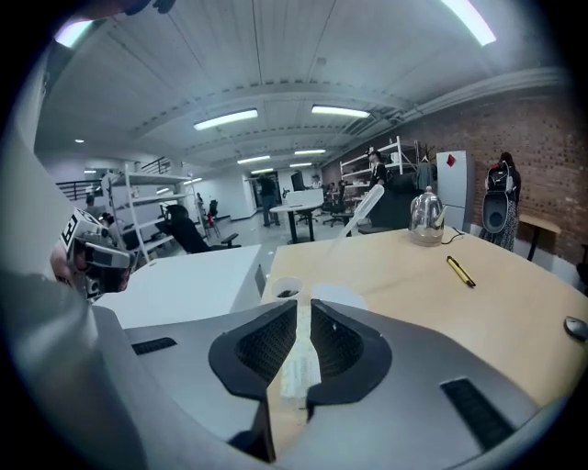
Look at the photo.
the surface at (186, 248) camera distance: 113.7 cm
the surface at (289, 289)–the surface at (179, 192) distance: 422.8 cm
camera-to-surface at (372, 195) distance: 20.1 cm
